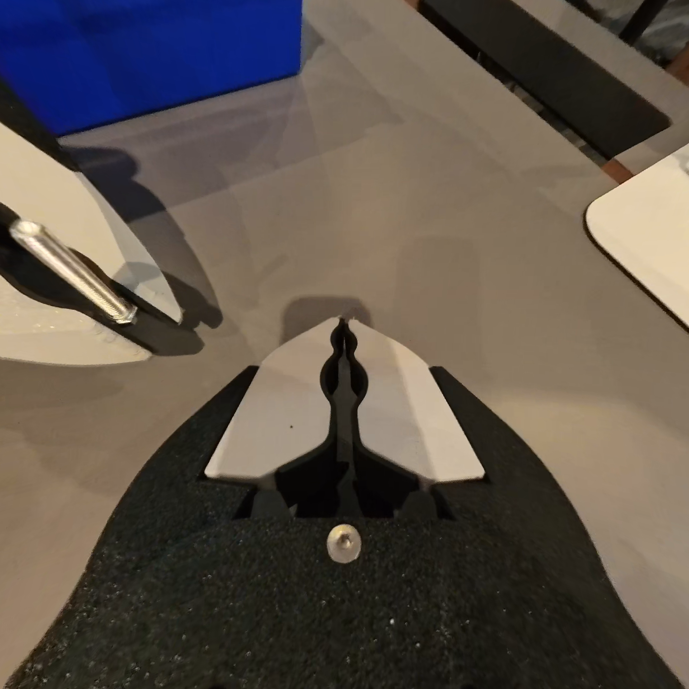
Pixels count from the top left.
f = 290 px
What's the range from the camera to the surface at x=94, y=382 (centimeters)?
The depth is 13.8 cm.
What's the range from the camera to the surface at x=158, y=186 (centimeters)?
The depth is 18.2 cm.
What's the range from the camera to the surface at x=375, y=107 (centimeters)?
The depth is 22.8 cm.
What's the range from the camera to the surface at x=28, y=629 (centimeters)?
The depth is 10.6 cm.
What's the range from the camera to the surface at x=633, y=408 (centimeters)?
The depth is 15.8 cm.
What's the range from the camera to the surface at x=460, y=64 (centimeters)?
The depth is 25.9 cm.
